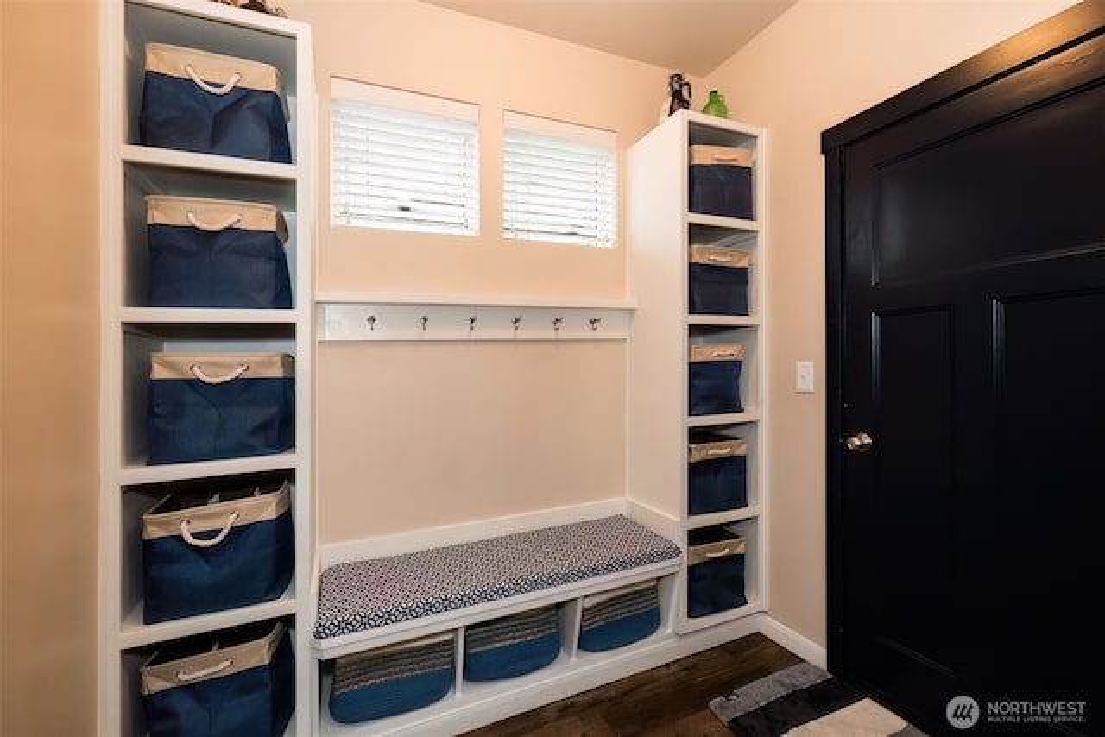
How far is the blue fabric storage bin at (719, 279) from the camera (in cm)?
197.3
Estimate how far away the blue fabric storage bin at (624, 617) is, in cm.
182.1
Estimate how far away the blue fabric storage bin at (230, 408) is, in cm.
125.0
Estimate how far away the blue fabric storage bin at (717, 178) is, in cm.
195.9
